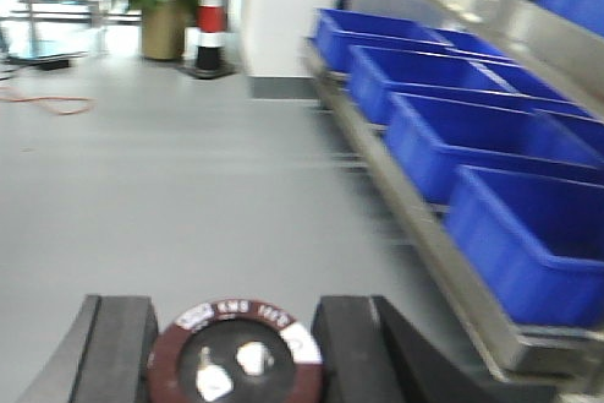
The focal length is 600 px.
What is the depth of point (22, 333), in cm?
155.9
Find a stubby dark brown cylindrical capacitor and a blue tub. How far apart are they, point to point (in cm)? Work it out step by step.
Stubby dark brown cylindrical capacitor: at (232, 366), depth ~ 10.0 cm
Blue tub: at (497, 219), depth ~ 112.9 cm
Gap in the image plane ~ 48.8 cm
Depth gap = 112.9 - 10.0 = 102.9 cm
Distance = sqrt(gap in the image plane**2 + depth gap**2) = sqrt(48.8**2 + 102.9**2) = 113.9 cm
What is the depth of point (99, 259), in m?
1.84
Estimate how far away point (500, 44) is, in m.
1.13
